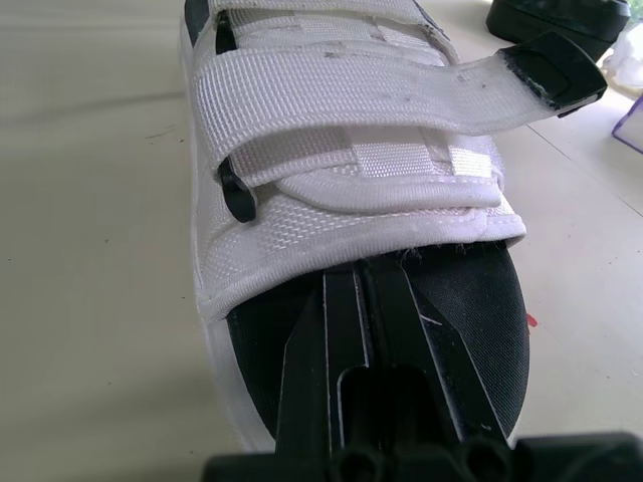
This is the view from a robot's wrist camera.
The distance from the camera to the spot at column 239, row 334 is 9.0 centimetres.
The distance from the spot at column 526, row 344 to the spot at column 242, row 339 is 7.5 centimetres.
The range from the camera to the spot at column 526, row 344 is 10.4 centimetres.
